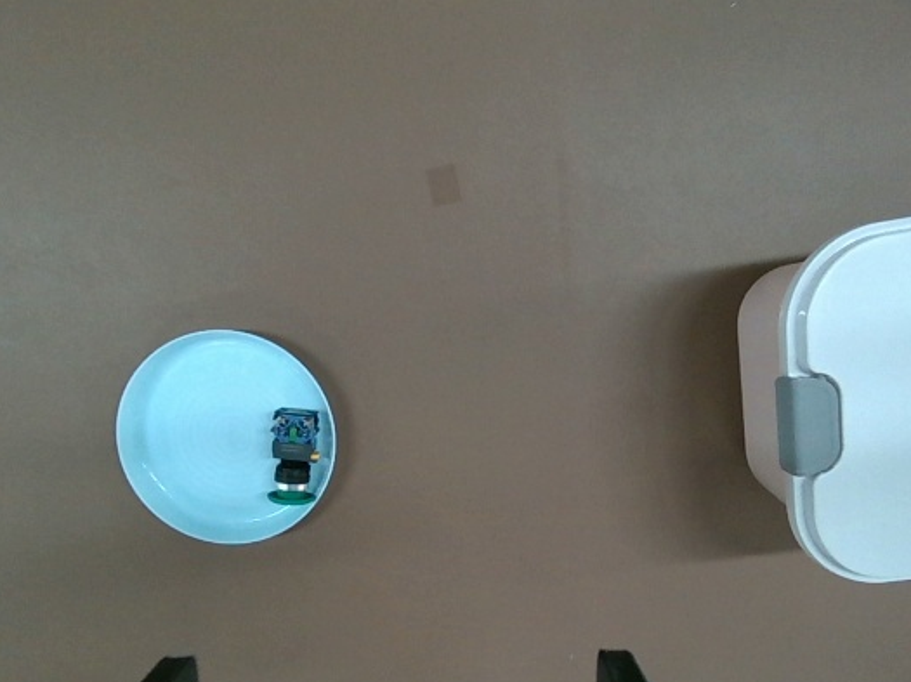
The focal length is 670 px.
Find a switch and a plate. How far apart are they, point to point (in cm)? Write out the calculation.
Switch: pixel (295, 455), depth: about 55.2 cm
Plate: pixel (188, 438), depth: about 58.0 cm
Gap in the image plane: about 10.0 cm
Depth gap = 58.0 - 55.2 = 2.8 cm
Straight-line distance = sqrt(gap in the image plane^2 + depth gap^2) = sqrt(10.0^2 + 2.8^2) = 10.4 cm
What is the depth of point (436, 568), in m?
0.603
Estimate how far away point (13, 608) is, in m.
0.610
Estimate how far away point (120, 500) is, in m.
0.593
